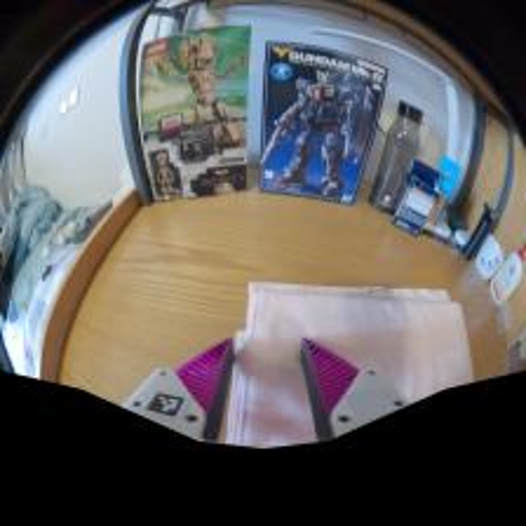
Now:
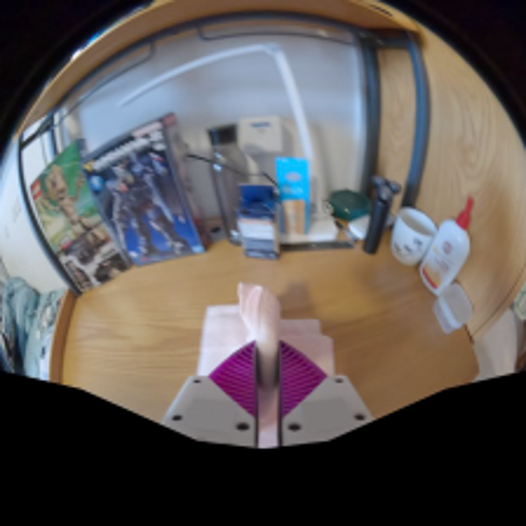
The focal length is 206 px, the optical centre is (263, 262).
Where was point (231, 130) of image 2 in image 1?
[418, 113]
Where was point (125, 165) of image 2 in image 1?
[332, 77]
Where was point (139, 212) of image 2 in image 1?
[317, 130]
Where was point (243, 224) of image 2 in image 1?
[412, 192]
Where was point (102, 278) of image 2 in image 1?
[201, 189]
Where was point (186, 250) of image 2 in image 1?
[335, 194]
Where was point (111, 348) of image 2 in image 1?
[221, 282]
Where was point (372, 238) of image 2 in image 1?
[471, 247]
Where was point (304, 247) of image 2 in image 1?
[429, 235]
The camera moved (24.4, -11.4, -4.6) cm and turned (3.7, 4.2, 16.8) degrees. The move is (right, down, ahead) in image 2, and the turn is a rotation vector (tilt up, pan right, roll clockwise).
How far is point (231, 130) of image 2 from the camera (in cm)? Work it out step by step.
Same point in image 1: (418, 113)
Lens distortion: too large to triangulate
Depth by eye ≈ 29.5 cm
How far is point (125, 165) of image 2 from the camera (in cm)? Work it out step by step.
Same point in image 1: (332, 77)
Lens distortion: too large to triangulate
Depth by eye ≈ 26.2 cm
